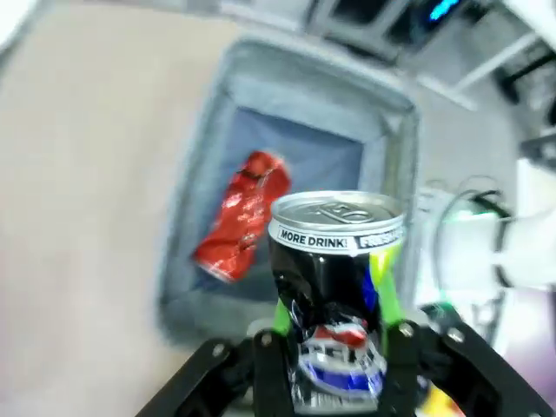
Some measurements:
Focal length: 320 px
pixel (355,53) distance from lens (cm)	142.5
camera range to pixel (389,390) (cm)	7.4
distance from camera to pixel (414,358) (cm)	8.4
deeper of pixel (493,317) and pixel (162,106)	pixel (493,317)
